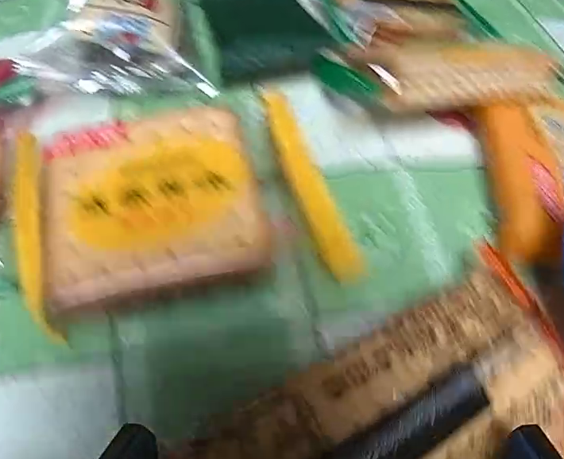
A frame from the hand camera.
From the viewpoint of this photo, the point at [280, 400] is 10.8 cm away.
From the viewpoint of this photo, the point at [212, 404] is 12.8 cm away.
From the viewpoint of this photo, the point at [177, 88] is 19.6 cm away.
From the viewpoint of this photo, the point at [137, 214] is 14.0 cm away.
